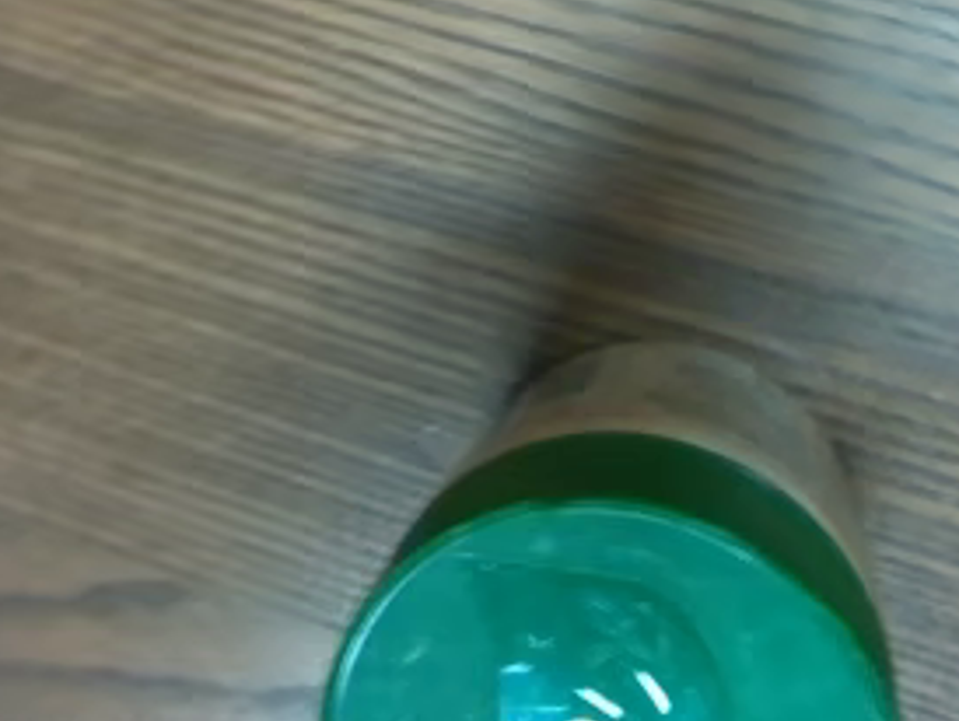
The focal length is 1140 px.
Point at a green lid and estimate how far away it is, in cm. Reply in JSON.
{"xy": [610, 698], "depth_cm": 11.5}
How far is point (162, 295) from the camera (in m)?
0.222
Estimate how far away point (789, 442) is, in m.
0.165
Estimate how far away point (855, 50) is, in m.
0.193
